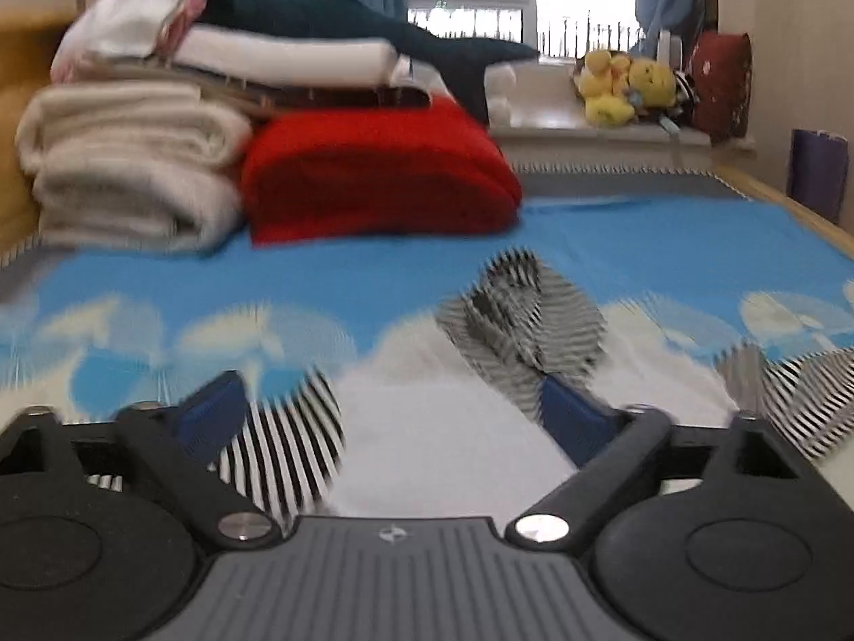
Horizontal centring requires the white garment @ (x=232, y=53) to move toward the right.
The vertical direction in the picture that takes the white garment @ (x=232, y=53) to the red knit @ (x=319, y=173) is down.
